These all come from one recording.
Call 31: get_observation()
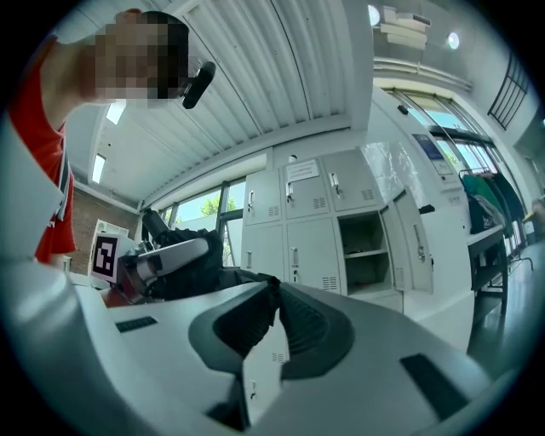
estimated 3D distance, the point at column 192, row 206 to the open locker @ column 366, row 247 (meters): 3.0
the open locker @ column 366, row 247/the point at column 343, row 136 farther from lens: point at column 343, row 136
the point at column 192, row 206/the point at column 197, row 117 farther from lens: point at column 192, row 206
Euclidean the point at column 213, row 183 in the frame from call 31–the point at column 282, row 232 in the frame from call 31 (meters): 2.0
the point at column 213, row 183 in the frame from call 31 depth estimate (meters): 2.2
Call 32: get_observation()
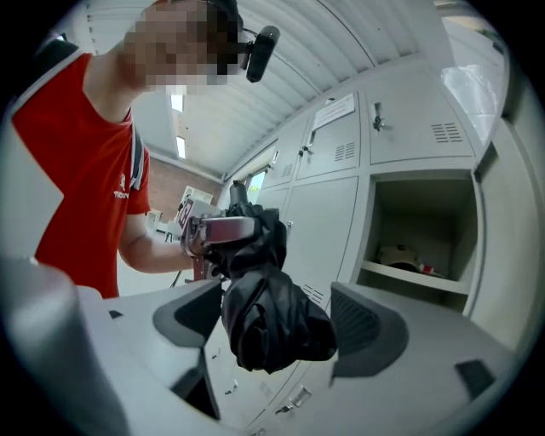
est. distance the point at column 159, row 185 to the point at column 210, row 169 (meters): 1.9
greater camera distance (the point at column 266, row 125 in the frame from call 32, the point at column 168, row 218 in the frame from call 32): point at column 168, row 218 in the frame from call 32
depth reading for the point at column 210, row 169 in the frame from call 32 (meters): 4.4
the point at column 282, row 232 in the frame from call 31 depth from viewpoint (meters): 0.8
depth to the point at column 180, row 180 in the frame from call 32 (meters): 3.8
